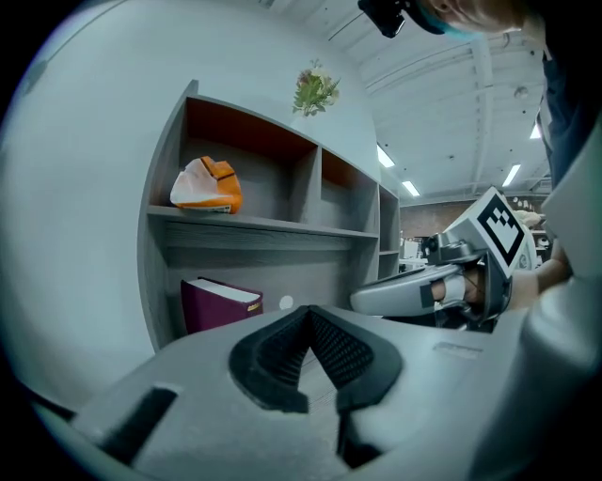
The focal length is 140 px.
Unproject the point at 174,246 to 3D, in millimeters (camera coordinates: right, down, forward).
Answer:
(-270, 14, 239)

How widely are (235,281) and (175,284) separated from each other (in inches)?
5.46

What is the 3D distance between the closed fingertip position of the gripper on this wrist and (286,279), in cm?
31.2

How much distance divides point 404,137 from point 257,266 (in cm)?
305.8

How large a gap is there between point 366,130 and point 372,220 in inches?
27.00

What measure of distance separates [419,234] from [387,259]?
4.896 metres

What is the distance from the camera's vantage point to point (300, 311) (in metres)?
0.098

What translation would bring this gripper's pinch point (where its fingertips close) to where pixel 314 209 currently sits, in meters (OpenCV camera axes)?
(0.018, -0.124, 0.208)

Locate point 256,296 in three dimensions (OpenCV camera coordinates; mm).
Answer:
(-67, 82, 190)

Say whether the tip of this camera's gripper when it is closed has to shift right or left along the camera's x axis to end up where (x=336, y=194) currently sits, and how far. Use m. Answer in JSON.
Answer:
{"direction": "right", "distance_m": 0.123}

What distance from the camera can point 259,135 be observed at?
10.86 inches

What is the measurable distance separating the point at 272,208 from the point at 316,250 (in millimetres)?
201

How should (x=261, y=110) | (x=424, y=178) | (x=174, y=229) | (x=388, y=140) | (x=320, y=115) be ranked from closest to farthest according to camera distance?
(x=174, y=229) < (x=261, y=110) < (x=320, y=115) < (x=388, y=140) < (x=424, y=178)

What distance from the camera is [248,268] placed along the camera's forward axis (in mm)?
342

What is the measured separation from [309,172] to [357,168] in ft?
0.599

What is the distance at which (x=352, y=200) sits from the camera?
22.91 inches

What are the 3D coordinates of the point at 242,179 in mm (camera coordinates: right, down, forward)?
(-156, -154, 331)

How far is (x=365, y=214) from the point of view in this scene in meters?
0.533

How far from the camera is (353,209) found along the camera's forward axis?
57.9 cm

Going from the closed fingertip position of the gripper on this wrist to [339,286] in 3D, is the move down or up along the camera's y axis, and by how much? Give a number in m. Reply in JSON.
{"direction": "down", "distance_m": 0.137}

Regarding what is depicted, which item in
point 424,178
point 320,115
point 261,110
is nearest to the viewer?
point 261,110

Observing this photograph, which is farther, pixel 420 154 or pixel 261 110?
pixel 420 154

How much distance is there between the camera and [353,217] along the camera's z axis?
0.578m

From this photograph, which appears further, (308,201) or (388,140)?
(388,140)

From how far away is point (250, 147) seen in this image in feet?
1.052

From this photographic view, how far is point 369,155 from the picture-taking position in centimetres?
72.6

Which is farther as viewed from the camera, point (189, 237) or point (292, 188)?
point (292, 188)
